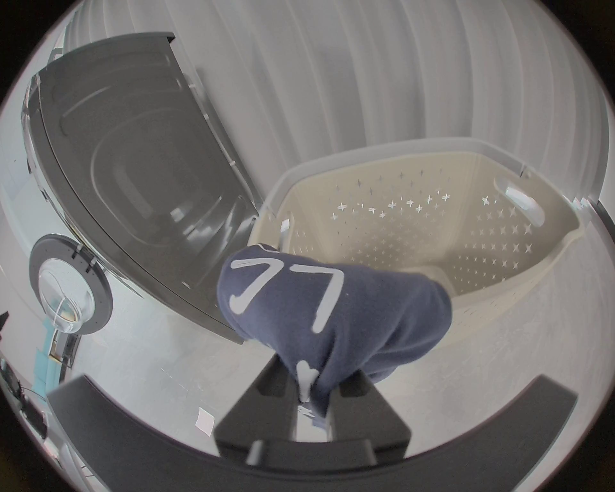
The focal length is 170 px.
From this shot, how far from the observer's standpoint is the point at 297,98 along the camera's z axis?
16.32 inches

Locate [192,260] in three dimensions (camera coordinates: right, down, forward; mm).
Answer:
(-246, 31, 310)

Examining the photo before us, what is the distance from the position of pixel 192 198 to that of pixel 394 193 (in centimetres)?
41.8

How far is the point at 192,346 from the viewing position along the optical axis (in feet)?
1.57

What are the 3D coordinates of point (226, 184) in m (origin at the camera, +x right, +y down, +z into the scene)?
(-0.222, -0.169, 0.414)

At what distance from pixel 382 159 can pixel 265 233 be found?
0.738 ft

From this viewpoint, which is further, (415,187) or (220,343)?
(220,343)

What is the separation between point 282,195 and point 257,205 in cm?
34.2

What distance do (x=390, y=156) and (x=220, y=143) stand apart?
17.07 inches

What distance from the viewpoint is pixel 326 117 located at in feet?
1.62

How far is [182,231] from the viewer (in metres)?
0.29

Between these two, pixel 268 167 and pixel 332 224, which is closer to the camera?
pixel 332 224

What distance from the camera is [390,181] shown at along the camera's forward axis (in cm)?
26.7

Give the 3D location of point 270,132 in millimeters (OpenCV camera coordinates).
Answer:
(-141, -427, 546)

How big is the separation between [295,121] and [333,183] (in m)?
0.35

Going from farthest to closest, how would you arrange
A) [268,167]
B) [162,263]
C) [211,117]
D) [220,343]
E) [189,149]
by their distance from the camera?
1. [268,167]
2. [220,343]
3. [211,117]
4. [189,149]
5. [162,263]

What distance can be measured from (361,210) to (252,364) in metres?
0.49

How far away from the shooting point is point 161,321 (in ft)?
2.00

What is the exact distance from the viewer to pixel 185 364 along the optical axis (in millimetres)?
429

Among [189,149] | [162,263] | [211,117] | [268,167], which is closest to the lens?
[162,263]

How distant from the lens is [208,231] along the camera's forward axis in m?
0.35

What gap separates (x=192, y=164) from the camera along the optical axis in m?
0.31

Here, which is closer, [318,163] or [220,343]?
[318,163]
